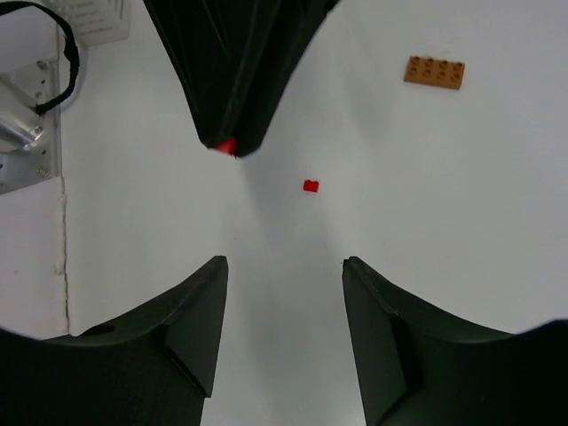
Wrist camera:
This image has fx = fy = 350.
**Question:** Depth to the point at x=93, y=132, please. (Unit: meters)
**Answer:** 0.46 meters

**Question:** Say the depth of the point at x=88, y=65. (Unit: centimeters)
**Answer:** 50 centimeters

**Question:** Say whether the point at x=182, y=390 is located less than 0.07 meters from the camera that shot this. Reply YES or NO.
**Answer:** NO

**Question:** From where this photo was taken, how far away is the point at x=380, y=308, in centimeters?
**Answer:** 9 centimeters

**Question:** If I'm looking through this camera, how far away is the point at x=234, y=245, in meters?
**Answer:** 0.38 meters

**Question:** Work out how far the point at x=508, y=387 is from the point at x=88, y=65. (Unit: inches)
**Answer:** 24 inches

